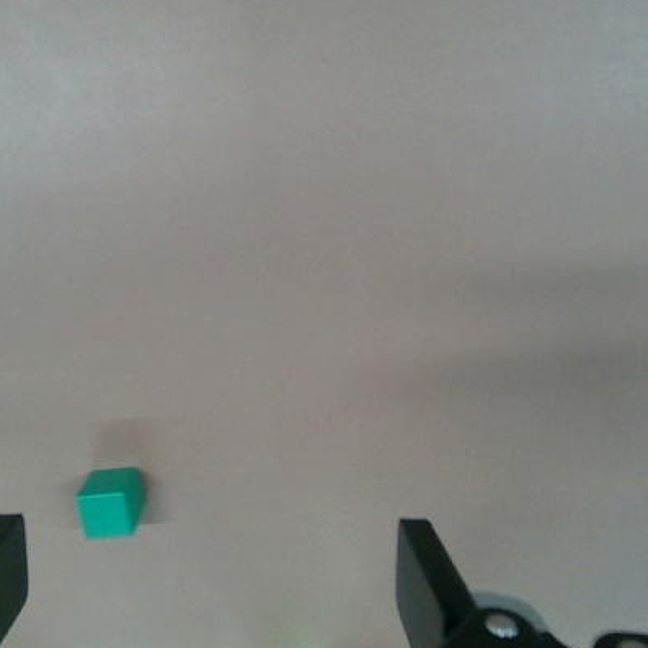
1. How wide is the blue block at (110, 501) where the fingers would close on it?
6.8 centimeters.
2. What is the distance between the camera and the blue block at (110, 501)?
59.3 centimeters.
